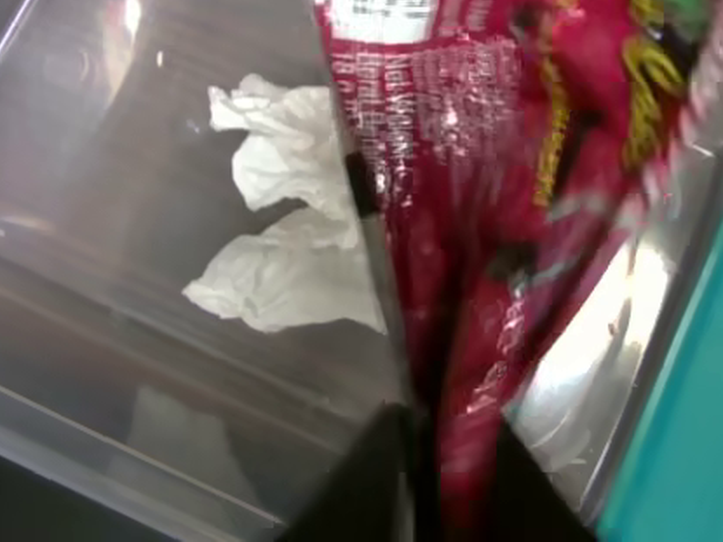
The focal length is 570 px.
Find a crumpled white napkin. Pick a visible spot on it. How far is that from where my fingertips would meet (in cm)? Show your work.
Where the fingertips would meet: at (436, 430), depth ≈ 9.5 cm
Crumpled white napkin: at (293, 229), depth ≈ 21.2 cm
Forward = object depth - fingertip depth = 21.2 - 9.5 = 11.7 cm
Right of the fingertips ≈ -5.5 cm
Down from the fingertips ≈ -3.4 cm
Distance = √(forward² + right² + down²) = √(11.7² + (-5.5)² + (-3.4)²) = 13.4 cm
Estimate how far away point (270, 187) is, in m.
0.213
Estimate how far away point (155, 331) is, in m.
0.223
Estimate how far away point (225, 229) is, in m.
0.229
